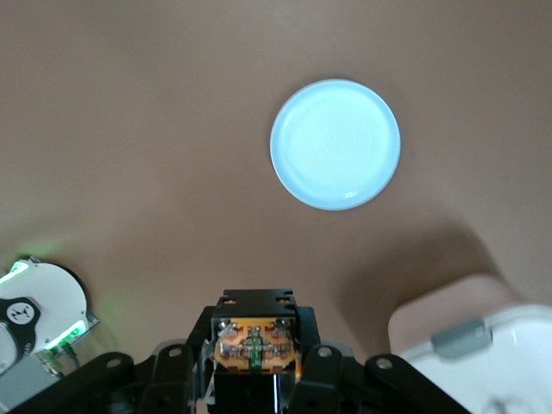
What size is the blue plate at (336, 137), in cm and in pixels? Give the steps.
Real size: about 18.8 cm
Edge pixels: (335, 79), (335, 210)
Size in the image = 210 - 79 = 131 px
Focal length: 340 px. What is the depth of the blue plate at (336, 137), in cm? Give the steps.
Distance = focal length * real size / size in the image = 340 * 18.8 / 131 = 48.8 cm
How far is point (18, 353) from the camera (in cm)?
53.0
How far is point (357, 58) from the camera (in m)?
0.46
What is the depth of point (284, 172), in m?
0.51
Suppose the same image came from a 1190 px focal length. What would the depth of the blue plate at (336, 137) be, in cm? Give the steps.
Distance = focal length * real size / size in the image = 1190 * 18.8 / 131 = 170.8 cm
